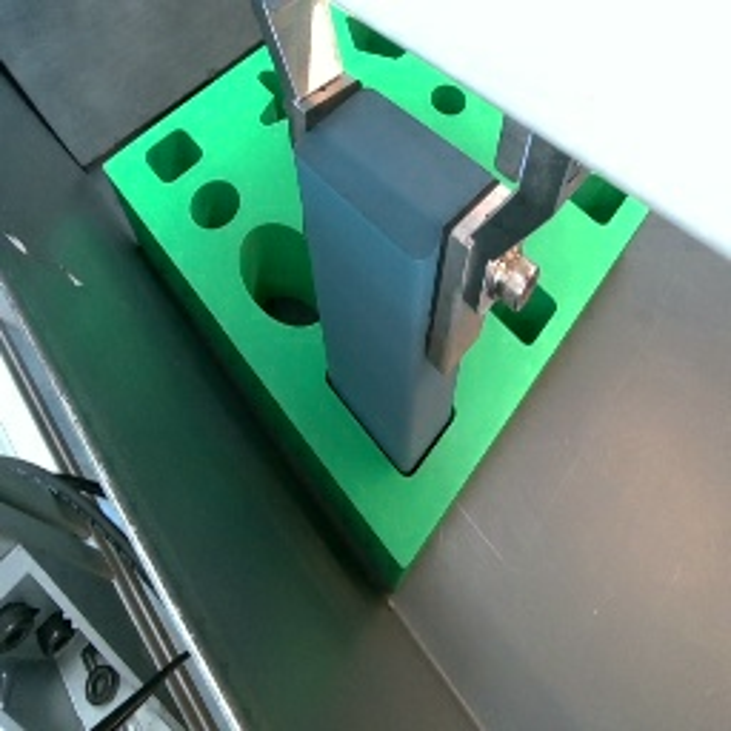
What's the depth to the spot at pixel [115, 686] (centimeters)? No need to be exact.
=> Around 17 cm.
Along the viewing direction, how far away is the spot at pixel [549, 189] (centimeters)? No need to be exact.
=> The depth is 10 cm.
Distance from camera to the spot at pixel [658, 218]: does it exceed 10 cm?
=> yes
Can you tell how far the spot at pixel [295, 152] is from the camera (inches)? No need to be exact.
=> Around 5 in.
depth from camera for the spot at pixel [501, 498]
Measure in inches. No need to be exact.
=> It's 9 in away.
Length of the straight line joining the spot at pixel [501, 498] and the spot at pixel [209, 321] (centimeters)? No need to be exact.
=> About 16 cm, straight-line.
